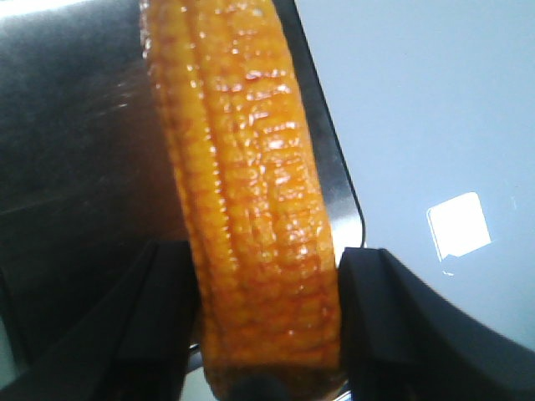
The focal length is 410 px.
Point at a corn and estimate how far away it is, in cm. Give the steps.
Location: (227, 95)
Opposite edges: (182, 208), (319, 182)
Apparent span = sqrt((319 - 182)**2 + (208 - 182)**2) = 139 px
True span ~ 3.3 cm
Distance from the camera = focal length * true span / apparent span = 410 * 3.3 / 139 = 9.7 cm
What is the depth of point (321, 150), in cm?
17.8
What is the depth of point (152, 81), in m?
0.096
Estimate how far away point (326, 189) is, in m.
0.178
